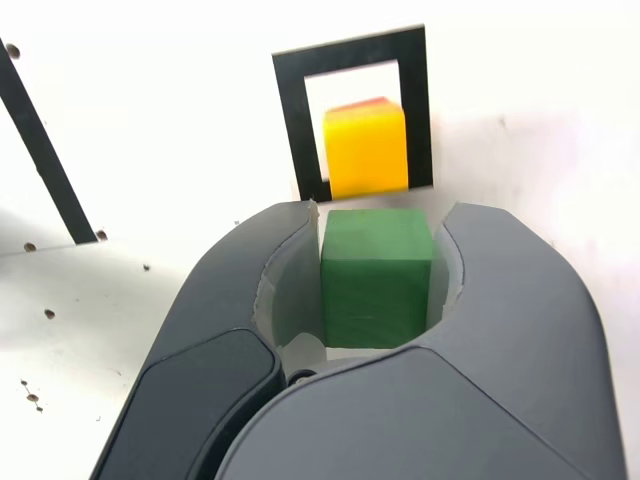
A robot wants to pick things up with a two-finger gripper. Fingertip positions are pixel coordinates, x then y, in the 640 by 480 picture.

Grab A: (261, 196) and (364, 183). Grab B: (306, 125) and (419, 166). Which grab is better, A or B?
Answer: B

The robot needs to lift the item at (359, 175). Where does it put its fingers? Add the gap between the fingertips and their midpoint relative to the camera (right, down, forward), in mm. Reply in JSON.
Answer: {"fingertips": [[308, 155], [417, 137]], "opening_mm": 62, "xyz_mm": [26, -53, 221]}

